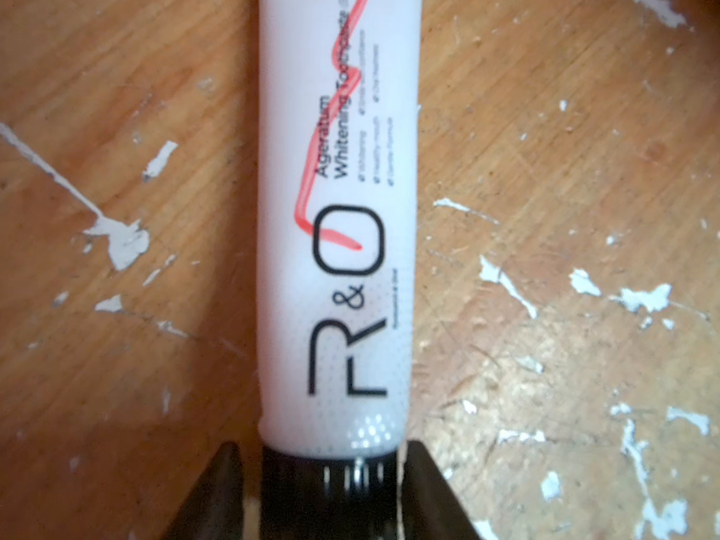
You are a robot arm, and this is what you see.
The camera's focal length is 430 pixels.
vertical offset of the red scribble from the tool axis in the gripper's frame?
Up by 2.9 inches
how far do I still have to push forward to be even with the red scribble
Approx. 1.4 inches
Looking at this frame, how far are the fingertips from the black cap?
Approx. 0.6 inches
